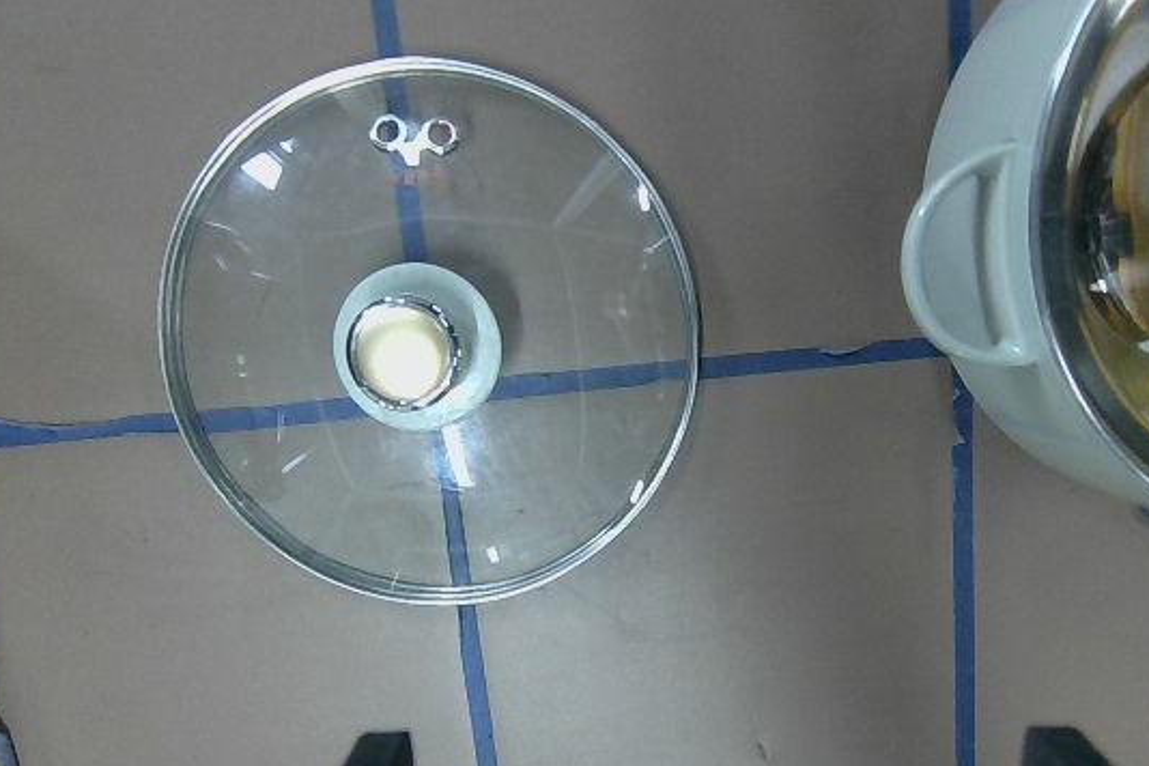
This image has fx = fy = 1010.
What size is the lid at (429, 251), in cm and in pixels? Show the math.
True size ≈ 23.7 cm
Edges: (429, 59), (429, 601)
Size in pixels = 601 - 59 = 542 px
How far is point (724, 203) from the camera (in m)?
0.44
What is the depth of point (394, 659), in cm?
48.5
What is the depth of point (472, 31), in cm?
41.9
